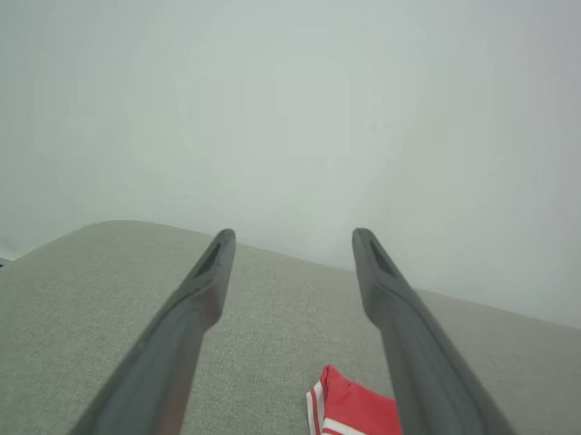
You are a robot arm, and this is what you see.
What distance separates the surface at (327, 185) from the surface at (184, 93)?
A: 76.3 cm B: 50.1 cm C: 32.8 cm
C
What distance separates the surface at (249, 78) from the surface at (428, 161)?
A: 27.0 cm B: 53.7 cm C: 75.8 cm D: 38.1 cm
D
What distance separates the surface at (558, 314) from the surface at (268, 110)?
A: 147.2 cm B: 82.1 cm C: 45.7 cm D: 25.5 cm
B
Which is at a greater distance from the camera, the surface at (500, 316) or the surface at (184, 93)?
A: the surface at (184, 93) B: the surface at (500, 316)
A
At what distance from the camera does the surface at (558, 314) appear?
A: 20.6 cm B: 44.6 cm C: 65.6 cm D: 30.3 cm
C
What's the distance to the surface at (249, 78) from the camera position?
A: 26.1 cm B: 54.8 cm
B
